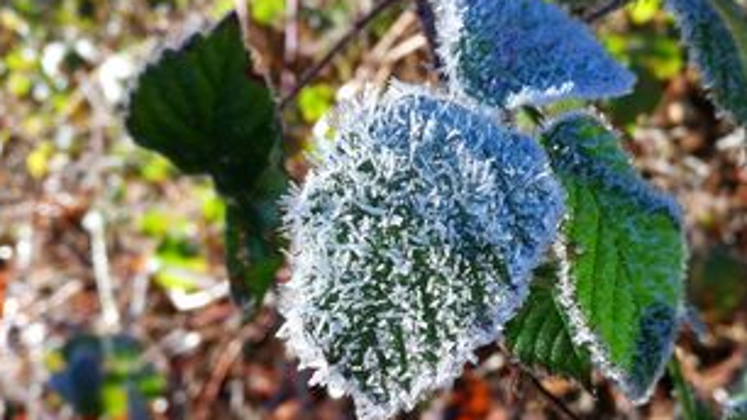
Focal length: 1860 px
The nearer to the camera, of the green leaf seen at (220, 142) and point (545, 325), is point (545, 325).
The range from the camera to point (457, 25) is 0.276 meters.
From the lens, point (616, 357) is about 0.280 meters away.
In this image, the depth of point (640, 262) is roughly 0.278 meters.
